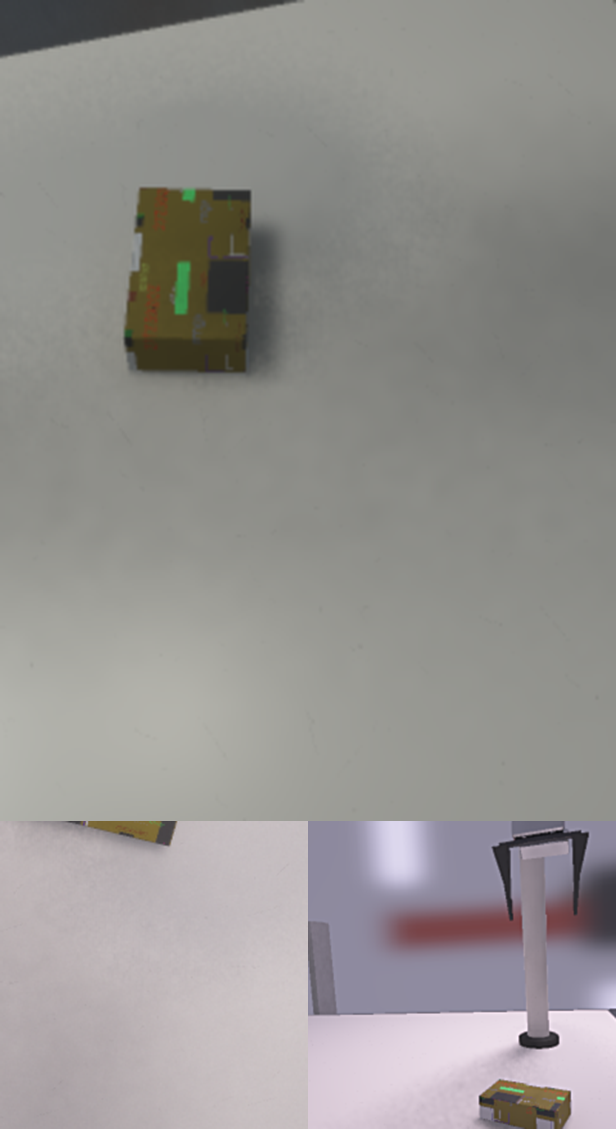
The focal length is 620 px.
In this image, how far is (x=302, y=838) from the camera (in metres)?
0.374

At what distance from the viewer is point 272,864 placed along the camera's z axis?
384mm

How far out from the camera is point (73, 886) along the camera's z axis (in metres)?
0.392

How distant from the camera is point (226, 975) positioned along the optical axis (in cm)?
43.1
